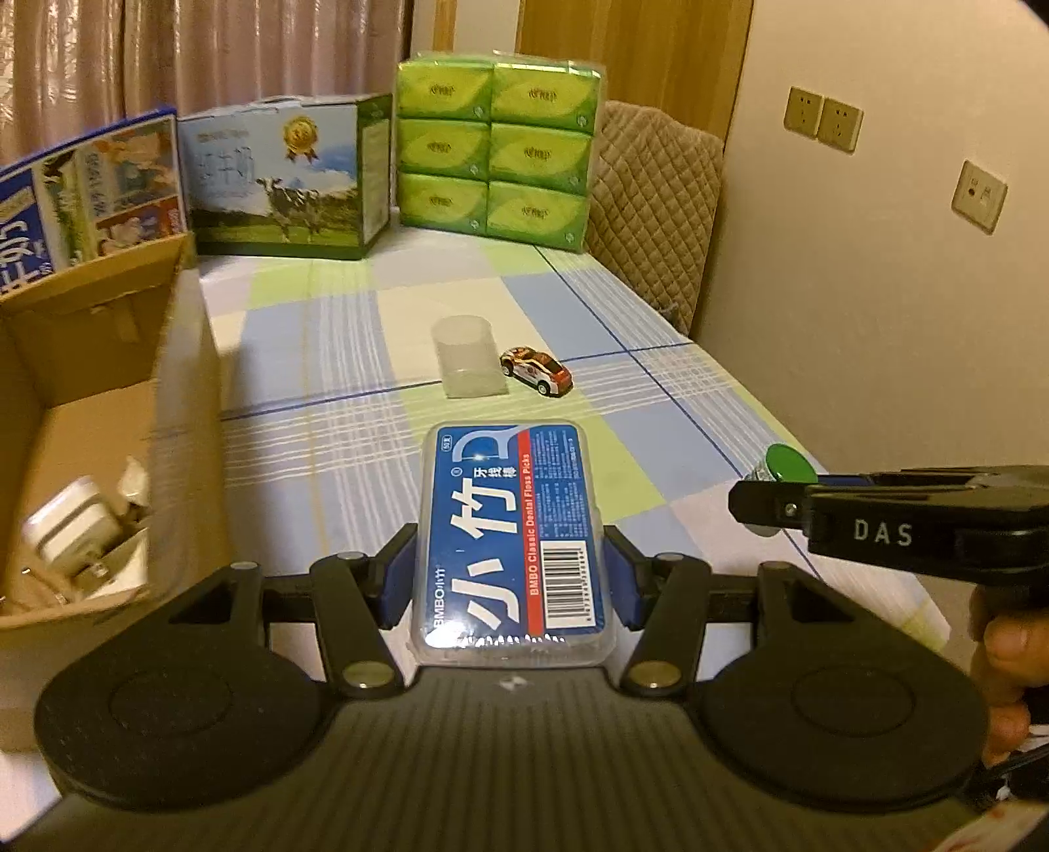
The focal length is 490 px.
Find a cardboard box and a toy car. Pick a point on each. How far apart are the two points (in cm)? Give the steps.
Cardboard box: at (107, 350), depth ≈ 32.2 cm
Toy car: at (522, 362), depth ≈ 41.0 cm
Offset across the image ≈ 37.0 cm
Depth offset = 41.0 - 32.2 = 8.8 cm
Distance = √(offset across the image² + depth offset²) = √(37.0² + 8.8²) = 38.0 cm
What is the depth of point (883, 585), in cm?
27.0
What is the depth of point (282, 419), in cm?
35.2
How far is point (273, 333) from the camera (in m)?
0.436
